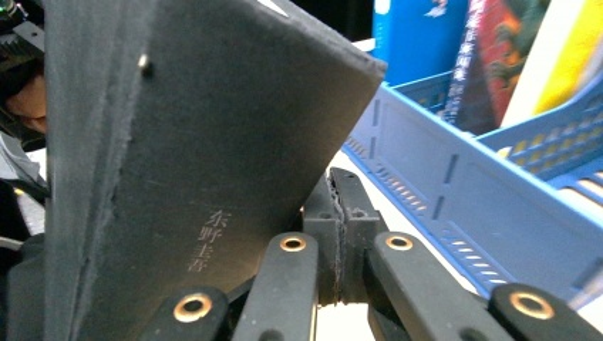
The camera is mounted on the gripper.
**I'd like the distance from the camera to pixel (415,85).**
Roughly 0.252 m.

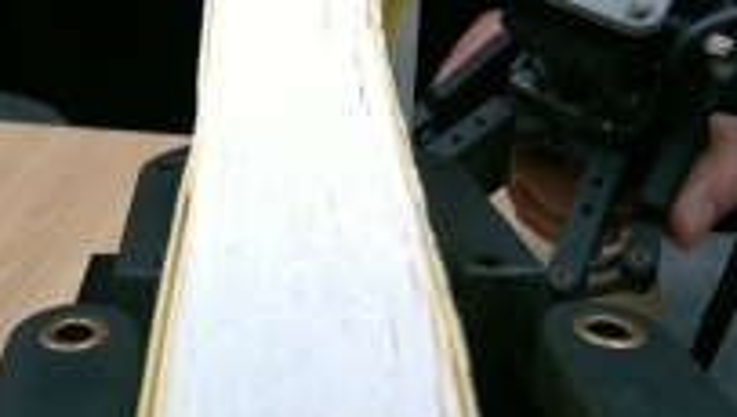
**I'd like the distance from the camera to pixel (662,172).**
Roughly 0.257 m.

